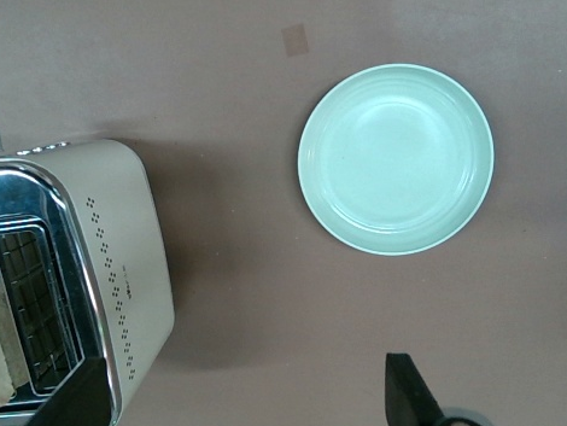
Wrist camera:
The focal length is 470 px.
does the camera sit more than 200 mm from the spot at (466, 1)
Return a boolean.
True
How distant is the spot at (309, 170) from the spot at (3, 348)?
318 mm.
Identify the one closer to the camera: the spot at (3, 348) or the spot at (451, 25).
The spot at (3, 348).
